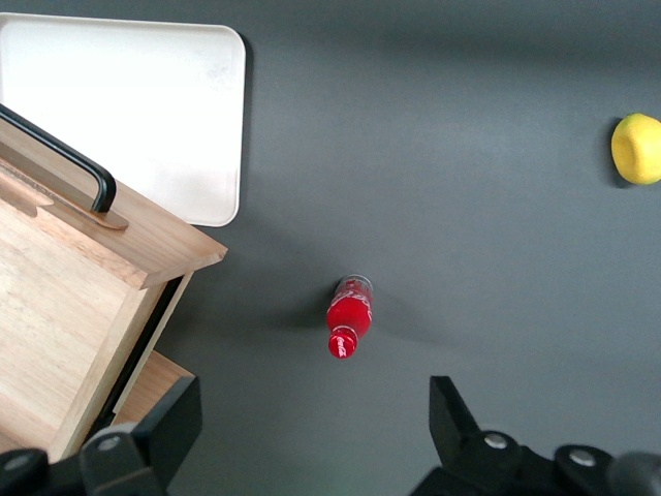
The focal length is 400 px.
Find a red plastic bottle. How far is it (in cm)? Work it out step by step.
Position in the image: (349, 312)
Edge pixels: (326, 316), (371, 317)
Size in the image = √((371 - 326)² + (317 - 316)²) = 45 px
Actual size ≈ 5.3 cm
Depth = focal length · actual size / size in the image = 400 · 5.3 / 45 = 47.1 cm
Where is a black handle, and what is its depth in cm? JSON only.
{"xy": [106, 183], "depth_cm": 31.0}
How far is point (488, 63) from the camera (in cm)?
50.3
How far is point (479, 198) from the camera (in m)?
0.535
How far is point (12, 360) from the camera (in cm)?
41.5
